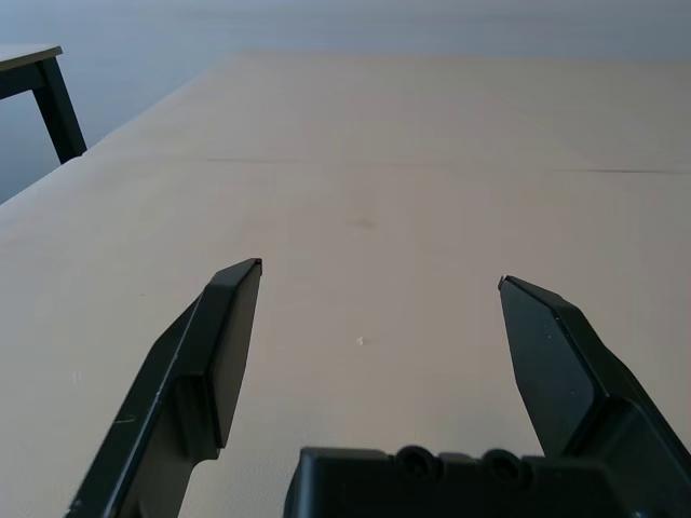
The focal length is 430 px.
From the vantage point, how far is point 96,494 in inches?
2.25
